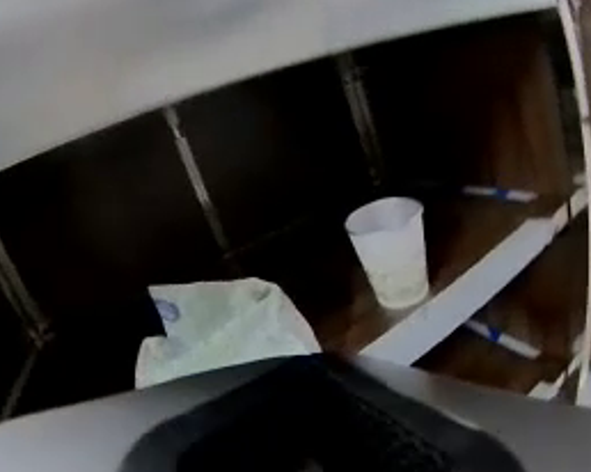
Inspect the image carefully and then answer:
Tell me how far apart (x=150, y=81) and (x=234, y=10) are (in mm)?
52

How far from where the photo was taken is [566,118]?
0.326m

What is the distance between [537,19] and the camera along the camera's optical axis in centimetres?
28.9

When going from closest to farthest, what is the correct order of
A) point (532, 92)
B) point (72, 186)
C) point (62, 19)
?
1. point (62, 19)
2. point (532, 92)
3. point (72, 186)

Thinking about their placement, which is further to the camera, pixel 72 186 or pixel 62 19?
pixel 72 186

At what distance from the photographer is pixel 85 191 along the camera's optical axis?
0.471 metres

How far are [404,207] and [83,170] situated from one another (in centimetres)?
45.2

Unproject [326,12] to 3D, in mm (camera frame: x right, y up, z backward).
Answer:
(17, 116, -157)

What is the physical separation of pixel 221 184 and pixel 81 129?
435mm

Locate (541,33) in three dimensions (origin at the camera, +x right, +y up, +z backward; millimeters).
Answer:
(278, 217, -296)

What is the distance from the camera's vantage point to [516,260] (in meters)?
0.334

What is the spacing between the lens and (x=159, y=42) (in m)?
0.128

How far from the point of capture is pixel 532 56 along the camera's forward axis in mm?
320

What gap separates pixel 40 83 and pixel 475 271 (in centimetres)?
36.3

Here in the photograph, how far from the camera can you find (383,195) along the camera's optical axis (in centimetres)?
58.5

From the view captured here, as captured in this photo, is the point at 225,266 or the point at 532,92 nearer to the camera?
the point at 532,92

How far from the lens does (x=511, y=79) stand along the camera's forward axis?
0.358m

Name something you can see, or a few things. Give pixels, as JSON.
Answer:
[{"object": "pack", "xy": [221, 326]}]
